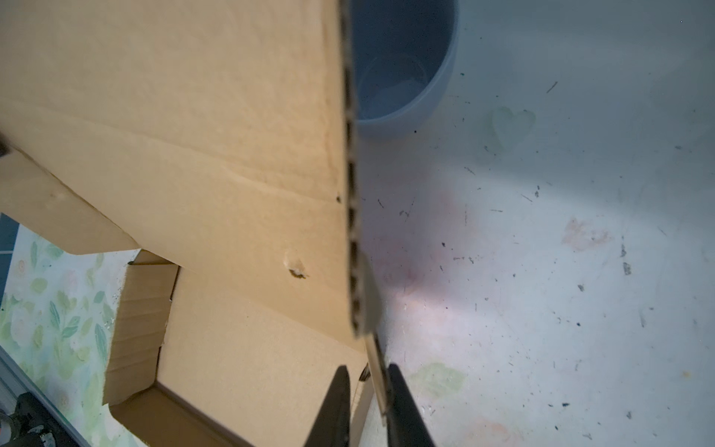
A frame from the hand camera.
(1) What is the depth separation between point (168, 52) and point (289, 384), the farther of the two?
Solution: About 221 millimeters
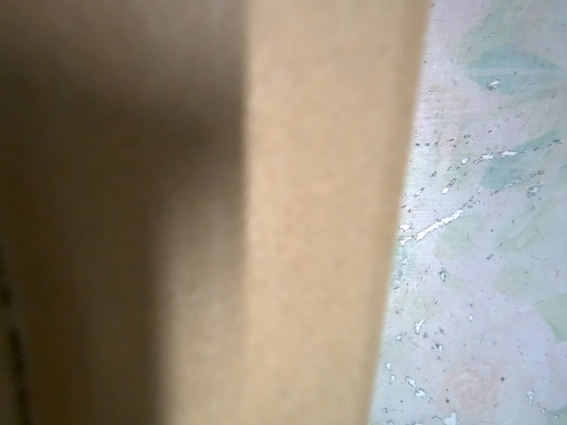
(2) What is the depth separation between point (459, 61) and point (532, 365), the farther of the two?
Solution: About 38 millimeters
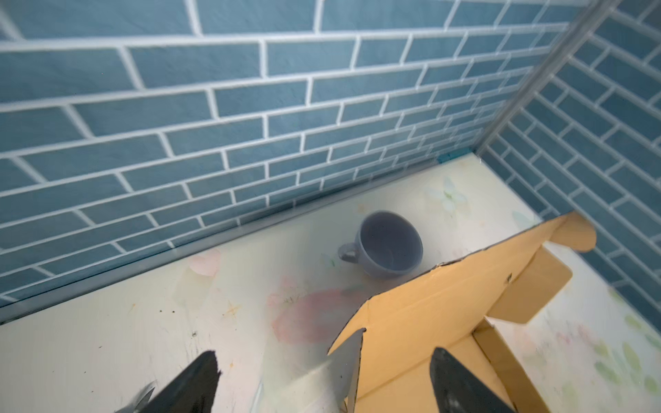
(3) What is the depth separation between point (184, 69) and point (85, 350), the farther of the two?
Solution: About 100 millimeters
